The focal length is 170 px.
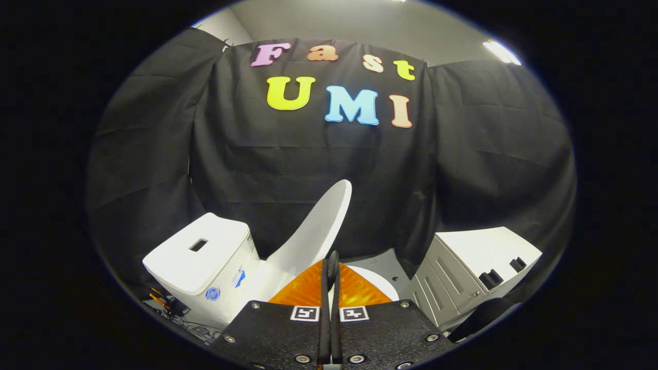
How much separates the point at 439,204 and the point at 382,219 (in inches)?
17.85

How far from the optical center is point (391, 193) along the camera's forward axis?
3.763ft

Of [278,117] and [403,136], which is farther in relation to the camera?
[403,136]

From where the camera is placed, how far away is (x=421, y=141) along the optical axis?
1.071 meters

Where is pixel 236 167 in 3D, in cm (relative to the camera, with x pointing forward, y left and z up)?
(90.9, 60.4, 17.1)

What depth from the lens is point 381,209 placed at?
1.157 metres

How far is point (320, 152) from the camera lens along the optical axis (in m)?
0.984

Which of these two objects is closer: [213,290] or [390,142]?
[213,290]

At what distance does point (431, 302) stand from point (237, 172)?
122.1cm

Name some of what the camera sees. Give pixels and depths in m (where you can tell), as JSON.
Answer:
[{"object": "white toilet lid", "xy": [316, 231]}, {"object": "white cabinet", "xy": [478, 267]}, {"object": "toilet seat", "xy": [383, 285]}, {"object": "black cloth wall", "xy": [288, 169], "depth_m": 0.973}, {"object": "white tank", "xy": [197, 254]}]

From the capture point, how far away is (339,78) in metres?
0.905

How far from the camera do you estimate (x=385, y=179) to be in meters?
1.100

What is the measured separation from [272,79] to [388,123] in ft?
2.863

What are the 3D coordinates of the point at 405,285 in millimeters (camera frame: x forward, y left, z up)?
(845, -455, -684)

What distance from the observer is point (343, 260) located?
1.131m

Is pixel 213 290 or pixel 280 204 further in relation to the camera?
pixel 280 204

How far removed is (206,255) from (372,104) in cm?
122.1

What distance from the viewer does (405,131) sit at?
3.461 feet
